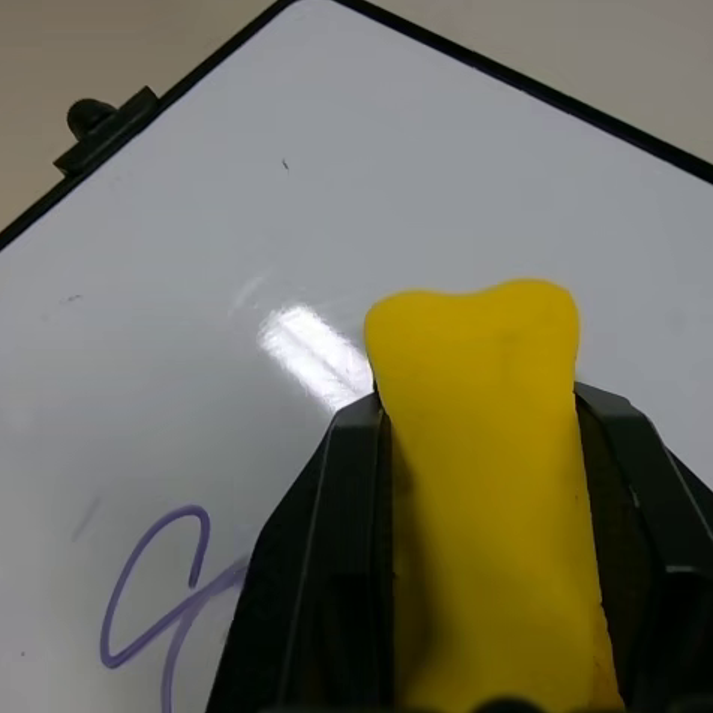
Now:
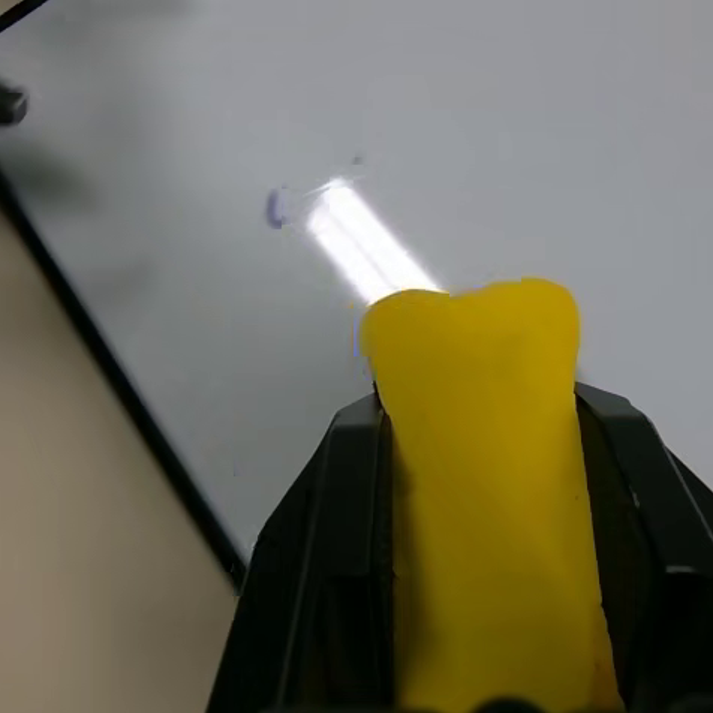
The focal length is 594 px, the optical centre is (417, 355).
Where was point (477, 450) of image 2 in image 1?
moved
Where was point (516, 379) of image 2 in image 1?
moved
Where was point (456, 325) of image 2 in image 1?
moved
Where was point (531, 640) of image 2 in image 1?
moved
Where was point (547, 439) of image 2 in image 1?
moved
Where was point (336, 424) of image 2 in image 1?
on the gripper
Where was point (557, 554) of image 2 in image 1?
moved
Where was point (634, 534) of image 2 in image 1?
on the gripper
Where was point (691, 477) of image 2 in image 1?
on the gripper
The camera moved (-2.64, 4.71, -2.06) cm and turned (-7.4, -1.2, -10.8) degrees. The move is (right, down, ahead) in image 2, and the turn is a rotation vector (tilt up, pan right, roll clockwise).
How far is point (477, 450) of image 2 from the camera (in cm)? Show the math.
In image 1: it moved, so can't triangulate
Estimated depth ~ 8.4 cm
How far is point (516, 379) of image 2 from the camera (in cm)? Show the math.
In image 1: it moved, so can't triangulate
Estimated depth ~ 8.9 cm
